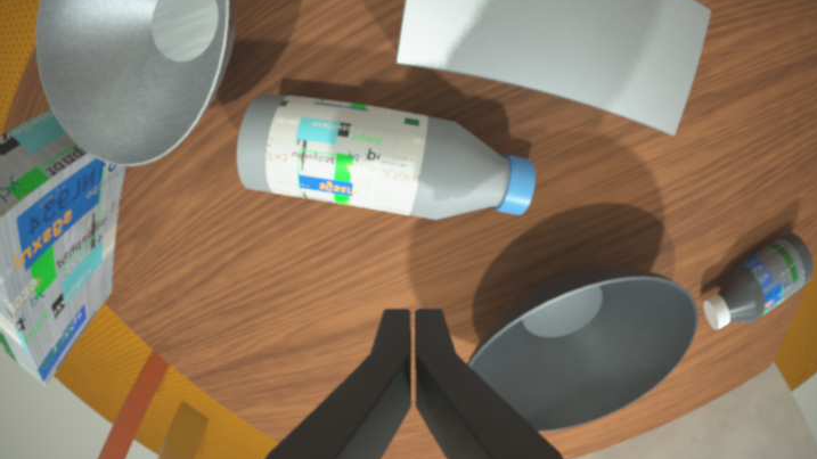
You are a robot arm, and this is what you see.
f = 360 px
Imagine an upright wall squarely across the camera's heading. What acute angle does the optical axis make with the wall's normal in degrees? 57
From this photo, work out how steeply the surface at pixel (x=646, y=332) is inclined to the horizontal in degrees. 50
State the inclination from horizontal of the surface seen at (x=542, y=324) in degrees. 0
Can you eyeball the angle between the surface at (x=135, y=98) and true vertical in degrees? 38
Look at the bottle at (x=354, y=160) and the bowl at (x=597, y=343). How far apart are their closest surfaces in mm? 44
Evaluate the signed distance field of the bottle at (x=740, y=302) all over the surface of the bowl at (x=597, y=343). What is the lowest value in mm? 66
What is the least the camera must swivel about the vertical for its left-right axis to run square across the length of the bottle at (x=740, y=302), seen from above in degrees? 55
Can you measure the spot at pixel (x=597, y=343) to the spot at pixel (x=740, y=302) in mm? 142
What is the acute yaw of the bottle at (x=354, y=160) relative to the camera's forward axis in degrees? 82
